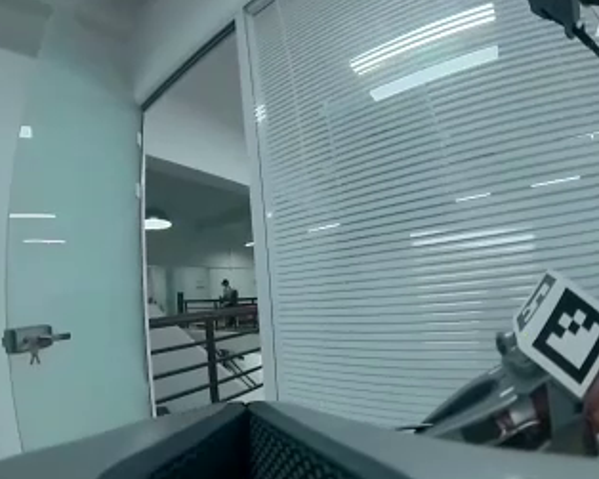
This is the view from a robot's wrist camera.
Need depth of the spot at pixel (273, 130) from the camera. Tell me briefly. Answer: 98.9 cm.
Using depth, how far is the spot at pixel (311, 111) from the spot at pixel (273, 130)? Tell me briefly. Answer: approx 15.2 cm
Estimate depth: the spot at pixel (260, 132). Answer in a sentence. Answer: It's roughly 101.4 cm from the lens.
Which of the spot at pixel (100, 58) and the spot at pixel (71, 344) is at the greater distance from the camera? Answer in a sentence. Answer: The more distant is the spot at pixel (100, 58).
